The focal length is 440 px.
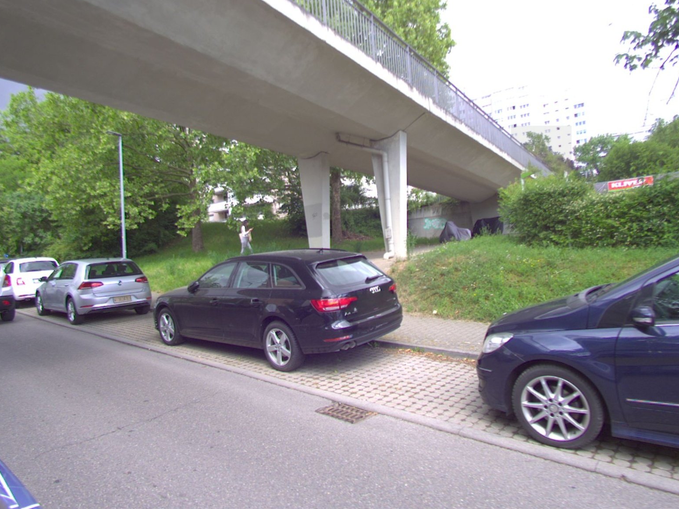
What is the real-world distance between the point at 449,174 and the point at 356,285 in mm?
17936

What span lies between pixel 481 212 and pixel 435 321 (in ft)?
80.9

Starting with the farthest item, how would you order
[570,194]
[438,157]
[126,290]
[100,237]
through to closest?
1. [100,237]
2. [438,157]
3. [126,290]
4. [570,194]

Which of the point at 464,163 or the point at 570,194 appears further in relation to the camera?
the point at 464,163

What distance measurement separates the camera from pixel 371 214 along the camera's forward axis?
1389 inches

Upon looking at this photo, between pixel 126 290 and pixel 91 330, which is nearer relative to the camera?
pixel 91 330

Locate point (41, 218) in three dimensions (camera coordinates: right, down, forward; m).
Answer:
(-19.78, -2.34, 29.18)

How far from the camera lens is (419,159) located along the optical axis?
16992 mm

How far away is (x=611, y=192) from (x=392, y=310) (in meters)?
5.70

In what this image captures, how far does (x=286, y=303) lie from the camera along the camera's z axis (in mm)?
5264

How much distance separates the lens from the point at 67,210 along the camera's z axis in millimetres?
22481

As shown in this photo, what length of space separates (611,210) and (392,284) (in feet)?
17.4

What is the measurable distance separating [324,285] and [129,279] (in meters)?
7.09

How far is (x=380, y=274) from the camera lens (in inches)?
229

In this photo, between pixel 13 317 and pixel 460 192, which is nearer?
pixel 13 317

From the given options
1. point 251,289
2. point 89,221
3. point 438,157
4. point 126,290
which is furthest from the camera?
point 89,221

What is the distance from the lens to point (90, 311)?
977cm

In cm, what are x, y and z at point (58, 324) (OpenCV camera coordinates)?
(-650, 159, 1018)

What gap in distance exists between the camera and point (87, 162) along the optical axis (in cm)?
2080

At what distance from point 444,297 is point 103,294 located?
757 cm

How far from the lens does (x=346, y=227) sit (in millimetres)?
31839

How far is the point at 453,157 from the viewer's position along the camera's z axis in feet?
56.3

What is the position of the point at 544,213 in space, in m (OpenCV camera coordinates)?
(4.45, -0.87, 9.45)
